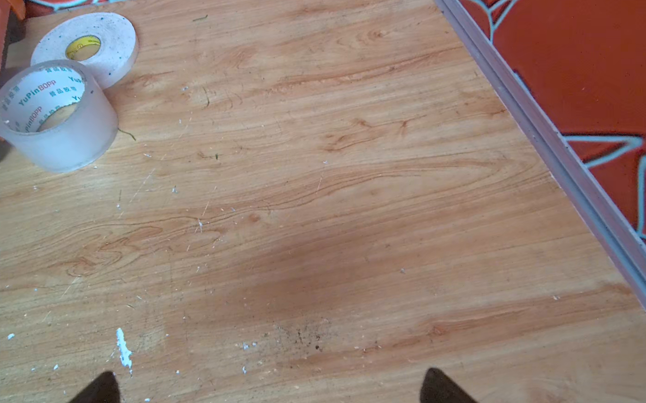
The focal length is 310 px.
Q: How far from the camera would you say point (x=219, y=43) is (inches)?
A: ~14 inches
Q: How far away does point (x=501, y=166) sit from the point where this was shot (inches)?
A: ~12 inches
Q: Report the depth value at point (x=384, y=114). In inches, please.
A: ~13 inches
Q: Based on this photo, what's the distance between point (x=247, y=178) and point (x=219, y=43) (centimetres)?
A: ~18 centimetres
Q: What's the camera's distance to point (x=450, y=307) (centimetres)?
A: ~25 centimetres
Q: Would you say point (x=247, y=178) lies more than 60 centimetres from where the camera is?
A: nope
